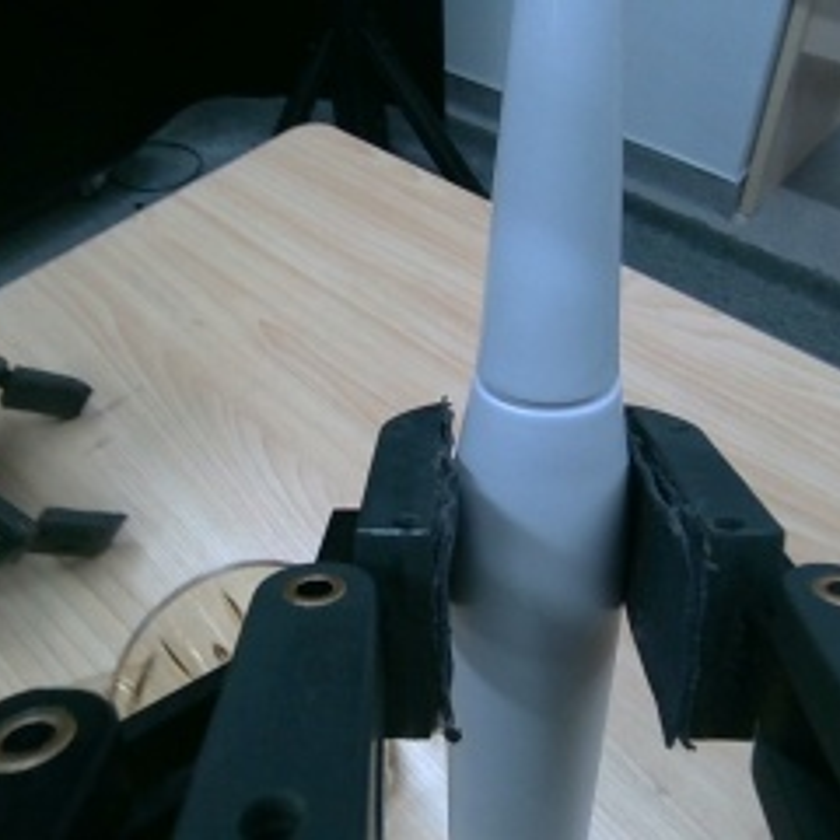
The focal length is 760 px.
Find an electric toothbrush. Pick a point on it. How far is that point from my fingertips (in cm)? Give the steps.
Where the fingertips would meet: pixel (527, 478), depth ≈ 11.2 cm
Electric toothbrush: pixel (540, 334), depth ≈ 8.0 cm
Forward = object depth - fingertip depth = 8.0 - 11.2 = -3.2 cm
Right of the fingertips ≈ -0.1 cm
Down from the fingertips ≈ -1.7 cm
Distance = √(forward² + right² + down²) = √((-3.2)² + (-0.1)² + (-1.7)²) = 3.6 cm
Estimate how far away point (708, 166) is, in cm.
139.2
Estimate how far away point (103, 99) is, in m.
1.39
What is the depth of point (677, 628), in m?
0.08
